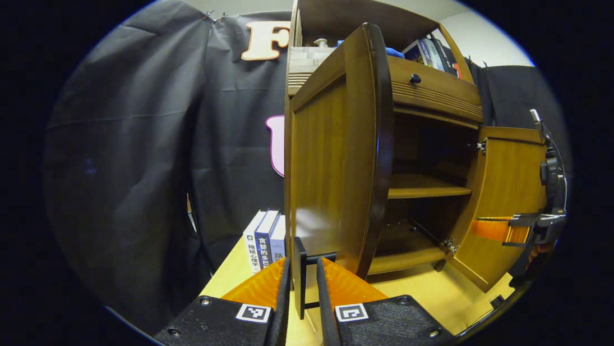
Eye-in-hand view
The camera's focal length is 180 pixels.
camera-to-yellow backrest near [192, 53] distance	yellow backrest not visible
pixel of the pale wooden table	[421, 291]
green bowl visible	0
